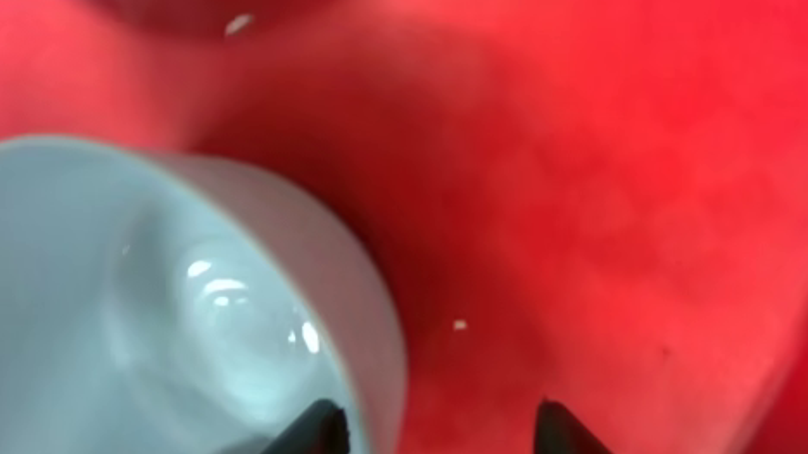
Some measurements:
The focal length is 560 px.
From the hand's current position, the bowl at 144,301 is to the left.
Along the tool axis, the bowl at 144,301 sits beyond the tool tip by 6.0 centimetres.
